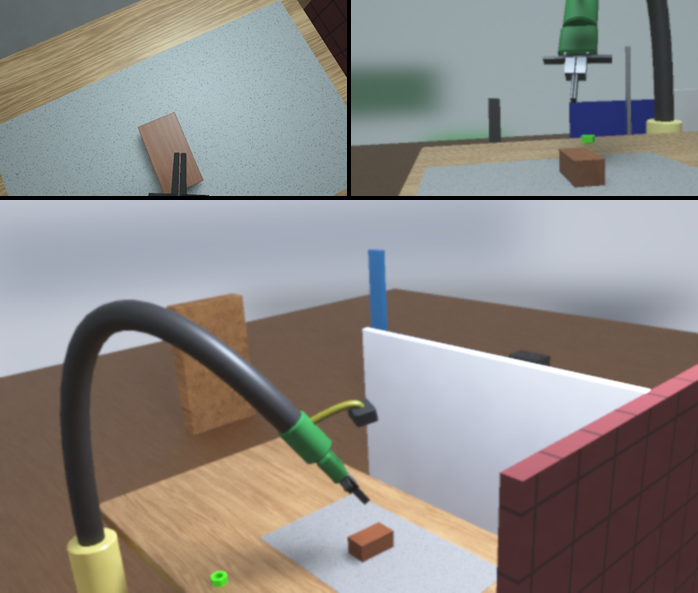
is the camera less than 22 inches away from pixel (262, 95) Yes.
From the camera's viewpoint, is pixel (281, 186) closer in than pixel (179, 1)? Yes.
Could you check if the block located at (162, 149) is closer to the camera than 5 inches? No.
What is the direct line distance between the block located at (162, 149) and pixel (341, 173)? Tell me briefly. The straight-line distance between the block located at (162, 149) and pixel (341, 173) is 8.3 inches.
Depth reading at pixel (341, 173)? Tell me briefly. The depth of pixel (341, 173) is 9.7 inches.
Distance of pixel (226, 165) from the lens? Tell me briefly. Measured from the camera, pixel (226, 165) is 9.9 inches away.
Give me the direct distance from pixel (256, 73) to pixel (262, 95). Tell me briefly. The direct distance between pixel (256, 73) and pixel (262, 95) works out to 1.1 inches.
